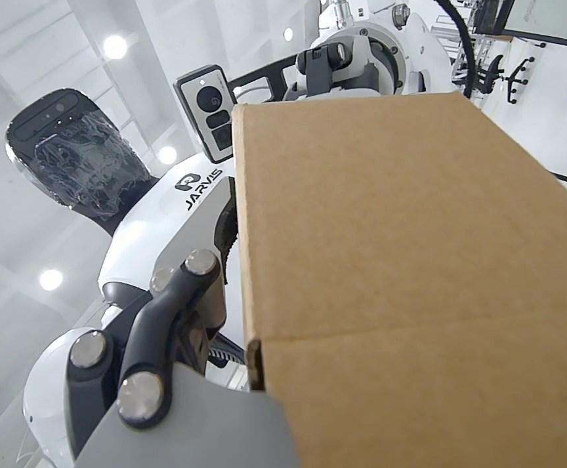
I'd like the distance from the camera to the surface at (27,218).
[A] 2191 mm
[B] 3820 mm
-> [B]
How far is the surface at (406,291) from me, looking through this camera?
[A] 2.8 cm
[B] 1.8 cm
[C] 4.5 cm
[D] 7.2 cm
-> [D]
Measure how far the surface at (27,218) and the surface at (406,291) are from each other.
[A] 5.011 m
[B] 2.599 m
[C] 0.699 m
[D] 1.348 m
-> [A]
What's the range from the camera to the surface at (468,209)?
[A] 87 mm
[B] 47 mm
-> [A]
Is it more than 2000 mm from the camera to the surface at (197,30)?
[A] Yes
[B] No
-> [A]
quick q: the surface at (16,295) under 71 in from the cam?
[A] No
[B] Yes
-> [A]
